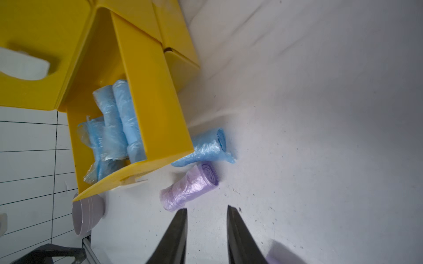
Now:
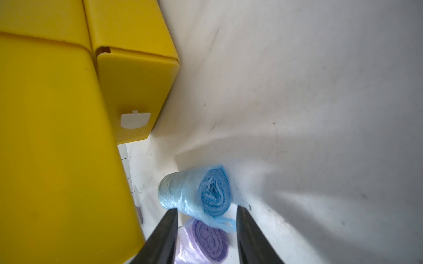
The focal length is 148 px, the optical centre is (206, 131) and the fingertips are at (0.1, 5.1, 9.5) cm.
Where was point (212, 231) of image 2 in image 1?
[209, 172]
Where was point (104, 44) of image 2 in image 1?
[171, 46]
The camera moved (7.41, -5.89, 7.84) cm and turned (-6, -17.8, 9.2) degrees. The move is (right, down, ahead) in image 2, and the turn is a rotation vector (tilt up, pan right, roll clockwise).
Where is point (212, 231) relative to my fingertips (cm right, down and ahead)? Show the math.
Same point in image 1: (209, 172)
Lens distortion: small
Corrected for the turn = (209, 172) rotated by (6, 17.8, -9.2) degrees = (262, 153)
Disparity in y = 153 - 231 = -78 px
Pixels from centre = 153 - 131 = 22 px
Depth = (focal length · move down - pixels from centre · move ahead) / disparity = (148 · (-5.89) - 22 · 7.84) / (-78) = (-871.72 - 172.48) / (-78) = -1044.2 / (-78) = 13.4 cm
Right of the camera ≈ 0.5 cm
Down from the camera ≈ 8.4 cm
Offset = (right, down, depth) - fingertips = (0.5, 8.4, 13.4) - (0.1, 5.1, 9.5) = (0.4, 3.3, 3.9) cm
If I closed now, would that point be between the fingertips? no
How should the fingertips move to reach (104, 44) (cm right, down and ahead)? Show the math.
Same point in image 1: (171, 46)
Lens distortion: small
Corrected for the turn = (171, 46) rotated by (6, 17.8, -9.2) degrees = (202, 31)
Disparity in x = 202 - 104 = 98 px
Pixels from centre = 202 - 206 = -4 px
Depth = (focal length · move right - pixels from centre · move ahead) / disparity = (148 · 7.41 - (-4) · 7.84) / 98 = (1096.68 - (-31.36)) / 98 = 1128.04 / 98 = 11.5 cm
Right of the camera ≈ -7.9 cm
Down from the camera ≈ -6.4 cm
Offset = (right, down, depth) - fingertips = (-7.9, -6.4, 11.5) - (0.1, 5.1, 9.5) = (-8.0, -11.5, 2.0) cm
If I closed now, would that point be between the fingertips? no
